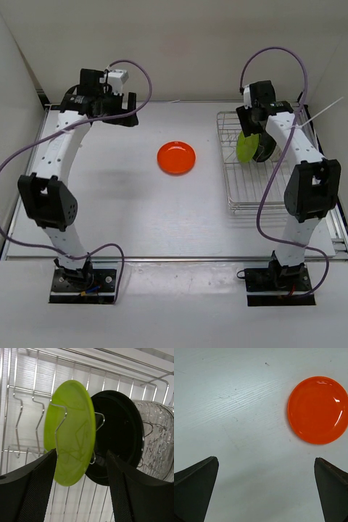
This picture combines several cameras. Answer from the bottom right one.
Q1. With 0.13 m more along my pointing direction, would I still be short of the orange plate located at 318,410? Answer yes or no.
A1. Yes.

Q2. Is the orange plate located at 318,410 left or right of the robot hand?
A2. For the orange plate located at 318,410, it's right.

